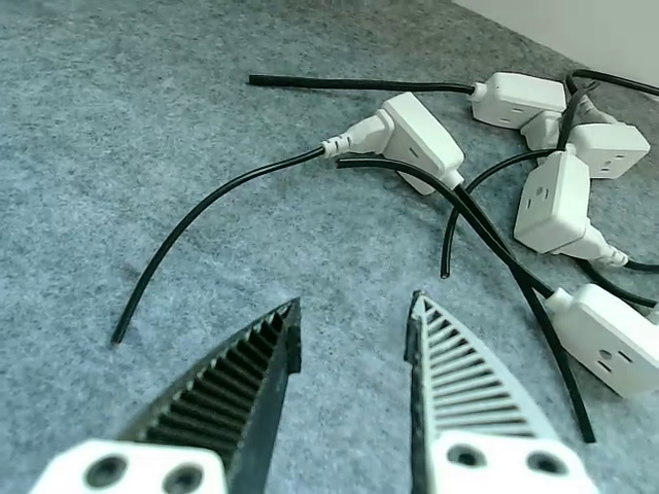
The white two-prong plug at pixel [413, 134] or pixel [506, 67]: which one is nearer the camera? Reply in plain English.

The white two-prong plug at pixel [413, 134] is in front.

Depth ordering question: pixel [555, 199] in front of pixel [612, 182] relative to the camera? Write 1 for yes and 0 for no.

1

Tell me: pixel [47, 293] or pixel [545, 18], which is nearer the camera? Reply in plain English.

Pretty sure it's pixel [47, 293].

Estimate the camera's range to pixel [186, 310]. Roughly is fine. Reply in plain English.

I'd say 187 mm.

